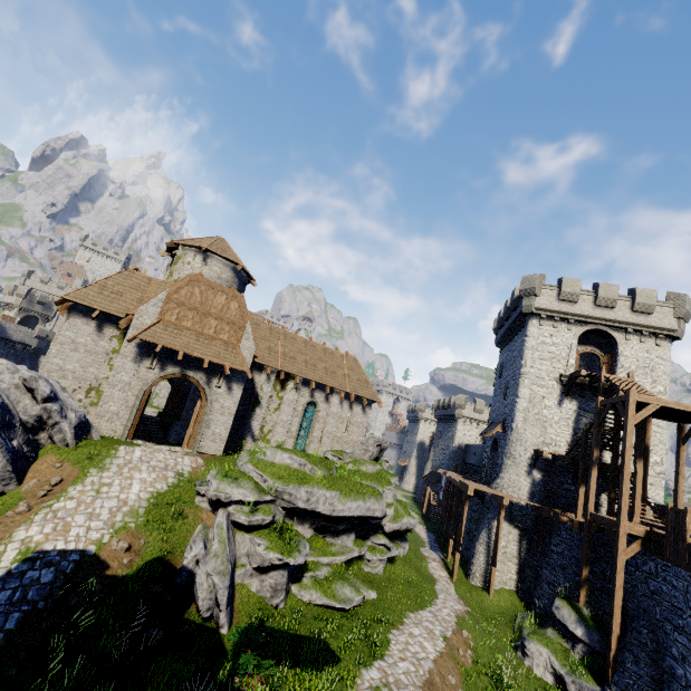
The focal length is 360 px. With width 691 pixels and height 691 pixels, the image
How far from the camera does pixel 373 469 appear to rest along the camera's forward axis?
23.7 meters

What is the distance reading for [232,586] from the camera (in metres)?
12.6

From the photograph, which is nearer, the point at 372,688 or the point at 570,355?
the point at 372,688

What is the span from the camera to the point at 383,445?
25.6m

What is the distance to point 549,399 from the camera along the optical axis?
26.6m

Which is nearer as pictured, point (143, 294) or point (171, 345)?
point (171, 345)

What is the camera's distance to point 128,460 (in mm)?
15156

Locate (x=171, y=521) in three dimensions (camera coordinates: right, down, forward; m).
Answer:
(-6.24, 6.35, 12.82)

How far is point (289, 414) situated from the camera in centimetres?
2527

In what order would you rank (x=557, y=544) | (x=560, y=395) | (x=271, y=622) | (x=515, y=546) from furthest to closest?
(x=560, y=395)
(x=515, y=546)
(x=557, y=544)
(x=271, y=622)

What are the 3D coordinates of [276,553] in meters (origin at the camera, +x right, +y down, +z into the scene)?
(-2.58, 7.79, 13.35)

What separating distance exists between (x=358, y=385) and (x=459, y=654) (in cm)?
1756

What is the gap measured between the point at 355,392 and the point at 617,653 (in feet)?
63.4

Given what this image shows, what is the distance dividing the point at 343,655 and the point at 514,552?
1652 cm

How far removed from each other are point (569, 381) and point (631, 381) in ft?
12.4

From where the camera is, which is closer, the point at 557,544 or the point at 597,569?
the point at 597,569

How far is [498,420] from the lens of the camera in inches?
1248

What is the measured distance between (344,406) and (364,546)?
1102 centimetres

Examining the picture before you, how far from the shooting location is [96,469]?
1396cm

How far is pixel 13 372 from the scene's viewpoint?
1431 centimetres

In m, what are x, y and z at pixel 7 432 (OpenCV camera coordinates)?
(-12.28, 3.18, 13.02)

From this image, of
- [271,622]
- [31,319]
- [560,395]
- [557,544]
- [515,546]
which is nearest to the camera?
[271,622]

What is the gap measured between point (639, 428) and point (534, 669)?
501 inches
